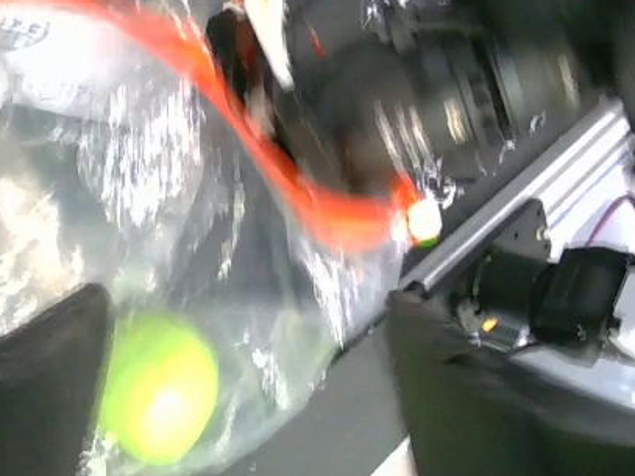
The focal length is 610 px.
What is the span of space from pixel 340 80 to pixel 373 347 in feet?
1.088

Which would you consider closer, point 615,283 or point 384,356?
point 615,283

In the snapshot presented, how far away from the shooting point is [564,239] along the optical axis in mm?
668

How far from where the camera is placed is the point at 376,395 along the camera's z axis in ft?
1.693

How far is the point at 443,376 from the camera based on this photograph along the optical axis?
0.102 meters

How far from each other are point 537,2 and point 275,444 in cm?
36.8

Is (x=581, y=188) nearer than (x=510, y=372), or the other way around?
(x=510, y=372)

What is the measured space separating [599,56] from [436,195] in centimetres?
34.5

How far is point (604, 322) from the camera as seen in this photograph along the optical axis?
0.451 metres

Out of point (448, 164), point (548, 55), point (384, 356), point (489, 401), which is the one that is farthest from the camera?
point (384, 356)

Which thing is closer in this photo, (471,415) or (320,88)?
(471,415)

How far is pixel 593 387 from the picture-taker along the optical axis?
76.9 centimetres

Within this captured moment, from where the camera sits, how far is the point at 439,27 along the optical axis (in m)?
0.202

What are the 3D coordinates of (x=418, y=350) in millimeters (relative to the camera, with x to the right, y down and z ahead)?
(19, 21, 116)

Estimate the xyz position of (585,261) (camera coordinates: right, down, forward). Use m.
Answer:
(0.203, 0.017, 0.484)

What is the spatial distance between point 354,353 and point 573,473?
1.431 ft

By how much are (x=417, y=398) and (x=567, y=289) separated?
15.94 inches

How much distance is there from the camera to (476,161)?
0.221 meters

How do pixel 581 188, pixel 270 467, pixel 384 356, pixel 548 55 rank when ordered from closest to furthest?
1. pixel 548 55
2. pixel 270 467
3. pixel 384 356
4. pixel 581 188

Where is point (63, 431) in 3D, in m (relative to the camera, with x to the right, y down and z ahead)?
(-0.045, 0.035, 0.105)

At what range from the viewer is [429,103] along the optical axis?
0.204 m

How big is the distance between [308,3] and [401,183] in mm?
237

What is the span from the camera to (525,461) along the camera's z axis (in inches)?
2.87
